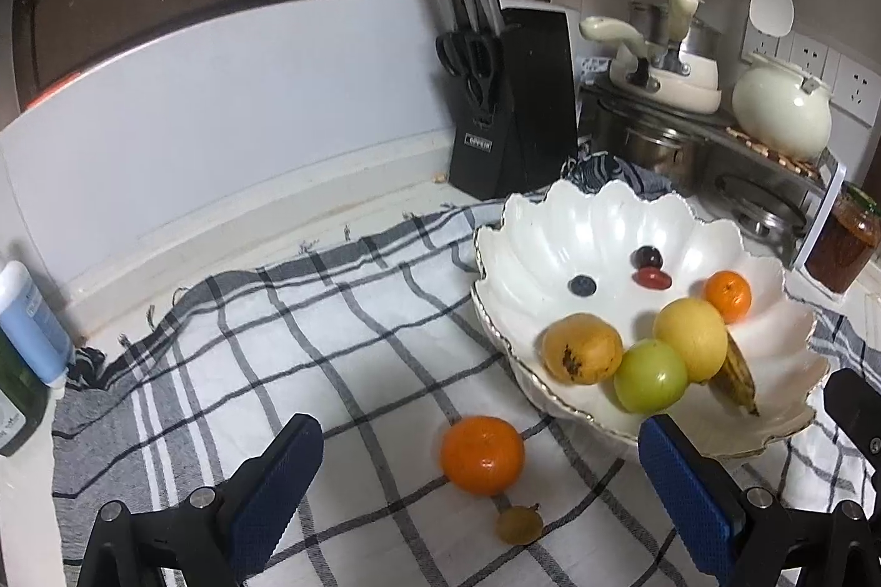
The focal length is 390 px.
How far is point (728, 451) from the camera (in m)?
0.173
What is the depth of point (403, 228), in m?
0.378
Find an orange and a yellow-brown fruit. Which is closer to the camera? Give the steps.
Orange: pixel (483, 448), depth ≈ 18.7 cm
Yellow-brown fruit: pixel (580, 346), depth ≈ 22.9 cm
Depths: 18.7 < 22.9
Answer: orange
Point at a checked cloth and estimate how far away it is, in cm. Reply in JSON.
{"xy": [389, 586], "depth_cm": 15.9}
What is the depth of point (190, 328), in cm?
26.8
